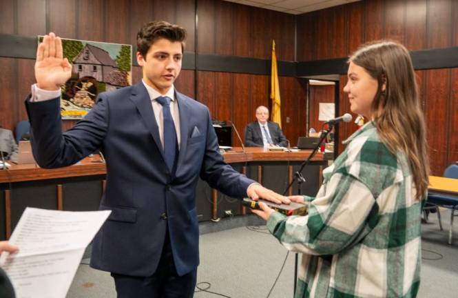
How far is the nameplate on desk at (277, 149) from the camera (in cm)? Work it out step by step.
Edge pixels: (268, 148), (284, 149)
Actual span across the line of sight ≈ 21.5 cm
Apparent span = sqrt((284 - 268)^2 + (149 - 148)^2) = 16 px
Focal length ≈ 430 px
Depth = focal length * actual span / apparent span = 430 * 21.5 / 16 = 577.8 cm
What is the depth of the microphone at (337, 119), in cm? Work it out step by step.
Edge pixels: (326, 121), (352, 118)
Actual span across the line of sight ≈ 17.3 cm
Apparent span = sqrt((352 - 326)^2 + (121 - 118)^2) = 26 px
Depth = focal length * actual span / apparent span = 430 * 17.3 / 26 = 286.1 cm
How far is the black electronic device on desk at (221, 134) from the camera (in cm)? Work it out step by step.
Edge pixels: (222, 121), (222, 146)
Actual span across the line of sight ≈ 35.4 cm
Apparent span = 146 - 121 = 25 px
Depth = focal length * actual span / apparent span = 430 * 35.4 / 25 = 608.9 cm
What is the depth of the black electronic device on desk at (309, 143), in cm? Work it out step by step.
Edge pixels: (297, 140), (318, 141)
Actual span across the line of sight ≈ 30.0 cm
Apparent span = sqrt((318 - 297)^2 + (141 - 140)^2) = 21 px
Depth = focal length * actual span / apparent span = 430 * 30.0 / 21 = 614.3 cm
